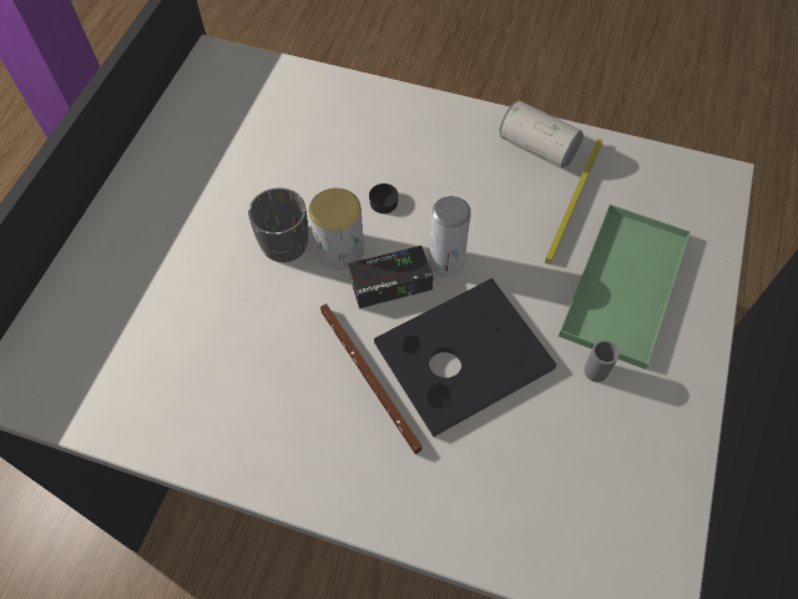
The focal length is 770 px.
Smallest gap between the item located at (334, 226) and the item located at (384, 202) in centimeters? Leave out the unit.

5.3

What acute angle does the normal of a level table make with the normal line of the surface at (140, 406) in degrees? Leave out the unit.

0

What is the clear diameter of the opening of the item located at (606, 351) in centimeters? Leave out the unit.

3.0

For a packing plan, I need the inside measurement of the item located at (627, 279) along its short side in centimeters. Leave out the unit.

12.5

